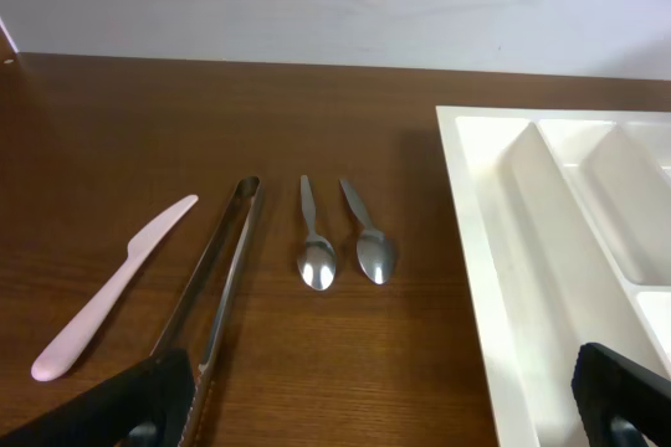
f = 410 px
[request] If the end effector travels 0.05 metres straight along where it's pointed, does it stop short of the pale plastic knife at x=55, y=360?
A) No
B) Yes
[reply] B
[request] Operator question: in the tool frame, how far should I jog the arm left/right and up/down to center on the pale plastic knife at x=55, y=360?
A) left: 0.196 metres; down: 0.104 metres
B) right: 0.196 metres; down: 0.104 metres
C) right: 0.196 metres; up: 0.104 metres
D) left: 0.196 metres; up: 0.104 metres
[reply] A
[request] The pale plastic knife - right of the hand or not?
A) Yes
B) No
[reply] B
